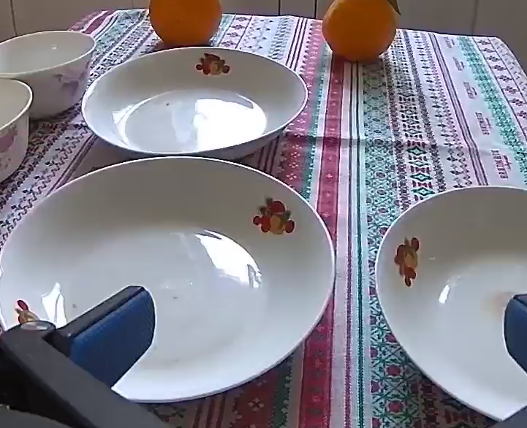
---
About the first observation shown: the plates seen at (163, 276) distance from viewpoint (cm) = 31
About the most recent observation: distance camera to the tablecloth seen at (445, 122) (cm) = 47
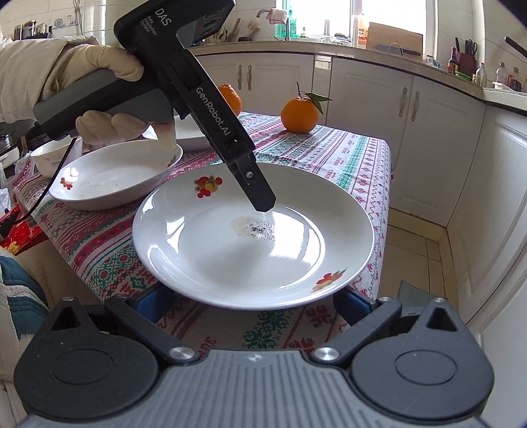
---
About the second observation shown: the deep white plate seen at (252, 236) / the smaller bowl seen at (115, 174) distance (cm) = 24
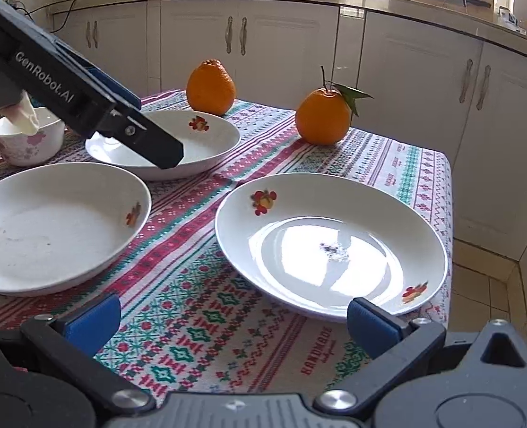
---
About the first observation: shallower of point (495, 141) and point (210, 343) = point (210, 343)
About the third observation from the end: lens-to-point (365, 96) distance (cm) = 50
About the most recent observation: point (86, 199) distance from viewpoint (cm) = 30
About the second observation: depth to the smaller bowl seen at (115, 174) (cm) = 30
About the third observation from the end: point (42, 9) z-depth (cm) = 131
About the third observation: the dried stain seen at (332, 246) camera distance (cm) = 29
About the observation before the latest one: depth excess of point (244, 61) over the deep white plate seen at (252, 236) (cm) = 91
